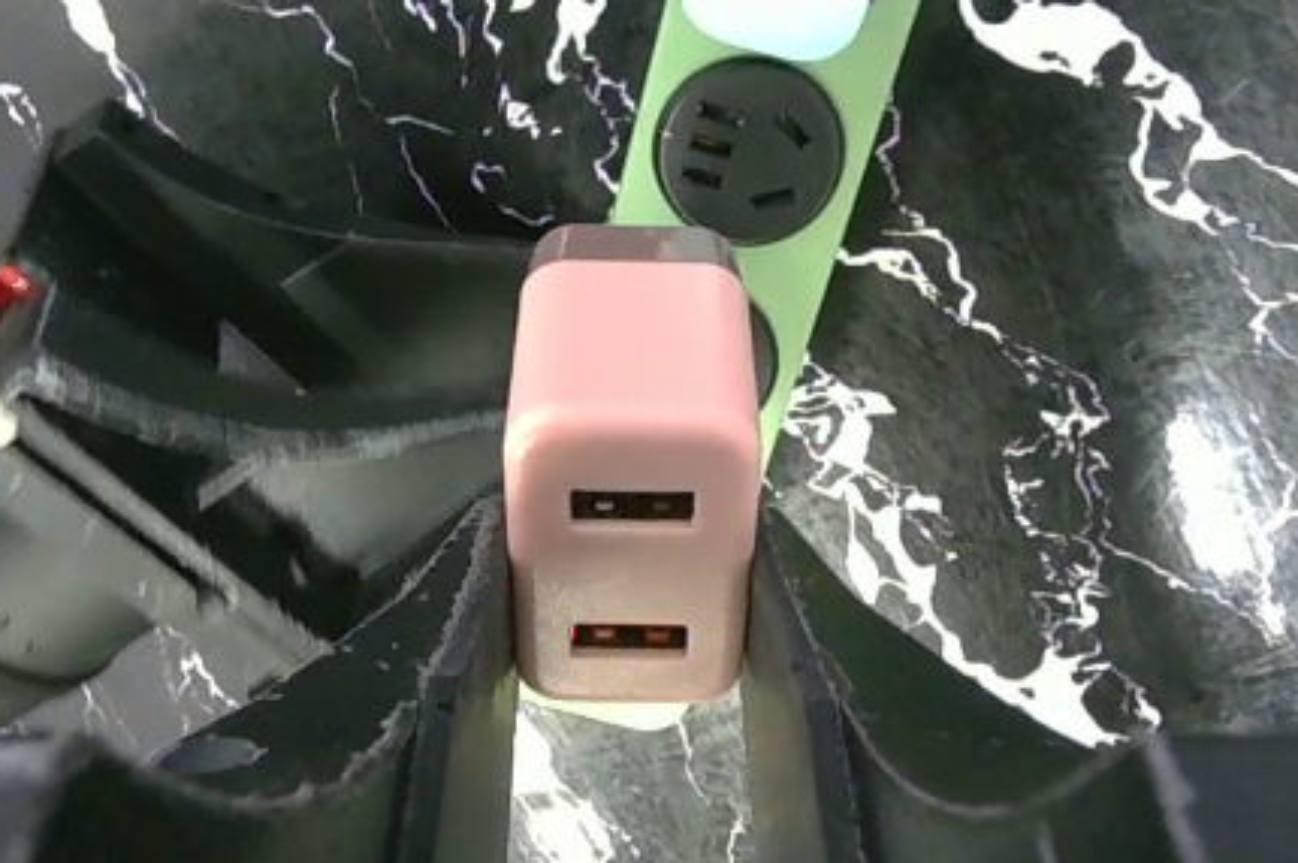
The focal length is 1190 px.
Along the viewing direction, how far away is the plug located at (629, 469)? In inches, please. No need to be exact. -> About 5 inches.
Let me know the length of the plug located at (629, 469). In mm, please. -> About 56 millimeters.
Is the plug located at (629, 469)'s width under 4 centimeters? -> Yep.
